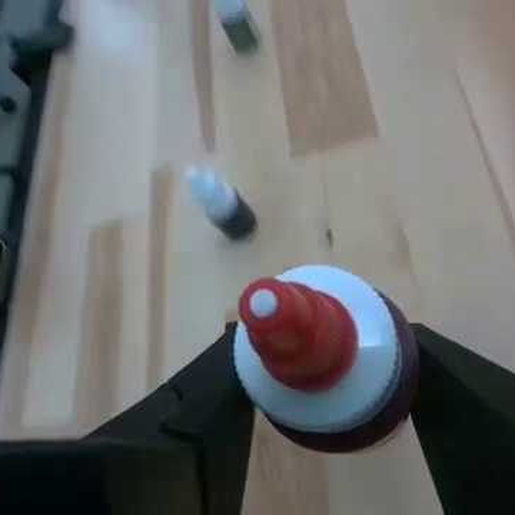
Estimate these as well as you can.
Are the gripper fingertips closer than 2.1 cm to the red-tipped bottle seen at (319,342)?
No
